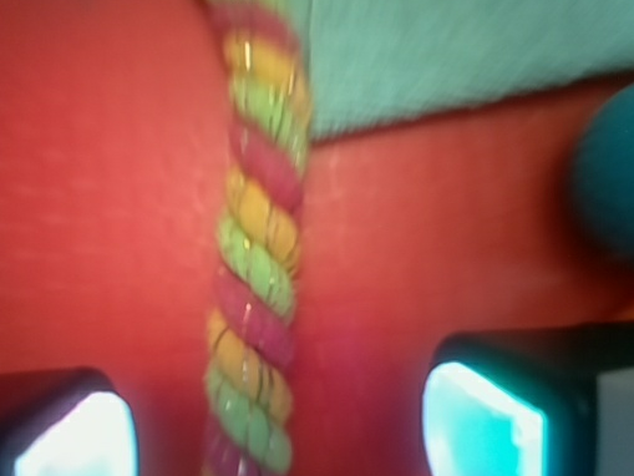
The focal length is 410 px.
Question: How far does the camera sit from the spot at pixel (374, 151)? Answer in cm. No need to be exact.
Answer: 10

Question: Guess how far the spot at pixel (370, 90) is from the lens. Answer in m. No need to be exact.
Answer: 0.09

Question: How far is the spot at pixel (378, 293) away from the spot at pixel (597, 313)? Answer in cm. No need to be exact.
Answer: 5

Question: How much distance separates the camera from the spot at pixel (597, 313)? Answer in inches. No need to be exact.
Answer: 4

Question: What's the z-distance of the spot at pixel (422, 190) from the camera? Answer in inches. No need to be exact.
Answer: 4

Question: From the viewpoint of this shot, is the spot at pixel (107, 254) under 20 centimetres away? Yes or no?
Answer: yes

